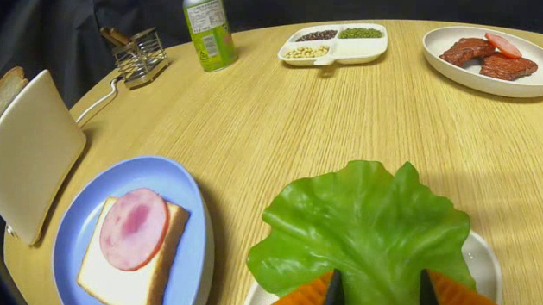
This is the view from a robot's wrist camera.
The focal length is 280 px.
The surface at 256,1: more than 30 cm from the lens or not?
Yes
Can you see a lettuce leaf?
Yes
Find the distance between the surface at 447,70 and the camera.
Roughly 26 cm
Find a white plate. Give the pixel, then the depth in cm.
486,262, 11 cm
